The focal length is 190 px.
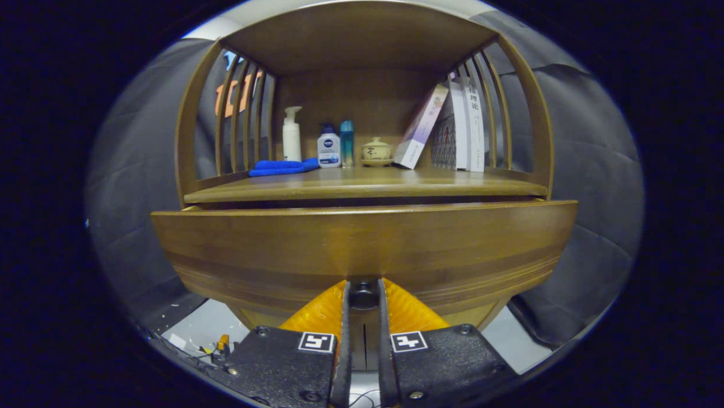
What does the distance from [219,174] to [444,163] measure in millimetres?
492

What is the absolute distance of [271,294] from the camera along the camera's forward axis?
15.7 centimetres

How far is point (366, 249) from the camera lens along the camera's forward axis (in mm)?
139

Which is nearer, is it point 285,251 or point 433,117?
point 285,251

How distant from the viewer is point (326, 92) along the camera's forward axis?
45.5 cm

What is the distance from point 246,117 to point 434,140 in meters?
0.488

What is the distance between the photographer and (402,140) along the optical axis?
468 mm

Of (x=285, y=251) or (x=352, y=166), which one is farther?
(x=352, y=166)

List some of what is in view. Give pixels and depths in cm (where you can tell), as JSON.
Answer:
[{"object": "countertop", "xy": [364, 185]}, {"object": "cabinet", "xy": [186, 140]}, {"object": "tall white pump bottle", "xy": [291, 135], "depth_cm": 42.3}, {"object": "little cream lidded cup", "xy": [376, 151], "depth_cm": 43.5}, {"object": "folded blue cloth", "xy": [282, 167], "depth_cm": 38.0}, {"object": "thin see-through blue bottle", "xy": [347, 143]}]

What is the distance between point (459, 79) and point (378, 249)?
45.8 centimetres

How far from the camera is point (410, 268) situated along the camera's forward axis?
14.5cm

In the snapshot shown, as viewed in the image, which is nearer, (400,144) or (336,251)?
(336,251)

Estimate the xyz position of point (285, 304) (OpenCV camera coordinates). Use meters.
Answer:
(-0.082, 0.122, 0.161)

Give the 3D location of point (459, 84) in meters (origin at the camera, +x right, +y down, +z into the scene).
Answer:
(0.223, -0.319, 0.301)

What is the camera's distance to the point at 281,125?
48.5 centimetres

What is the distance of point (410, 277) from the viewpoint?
0.148 metres

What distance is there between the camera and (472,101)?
0.984 ft

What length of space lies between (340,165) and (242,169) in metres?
0.254
